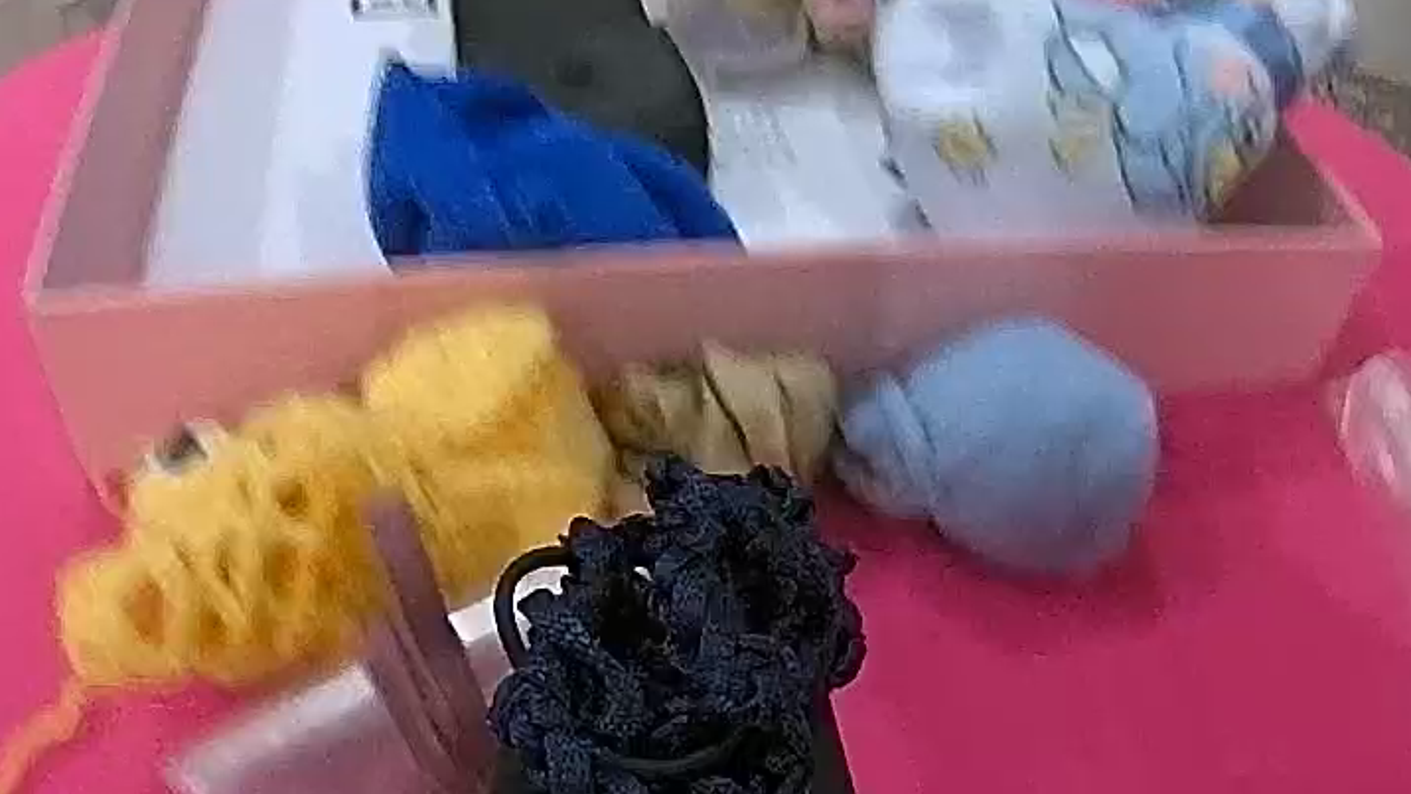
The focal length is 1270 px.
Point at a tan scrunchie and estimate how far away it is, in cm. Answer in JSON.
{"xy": [723, 403], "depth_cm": 24.3}
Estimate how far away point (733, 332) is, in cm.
24.9
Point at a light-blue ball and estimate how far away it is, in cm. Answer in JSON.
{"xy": [1003, 447], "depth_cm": 23.5}
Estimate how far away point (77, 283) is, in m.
0.255
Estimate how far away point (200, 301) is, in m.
0.228
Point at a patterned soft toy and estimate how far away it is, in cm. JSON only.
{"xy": [1092, 97], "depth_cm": 27.3}
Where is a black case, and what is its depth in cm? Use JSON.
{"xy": [565, 2], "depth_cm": 35.9}
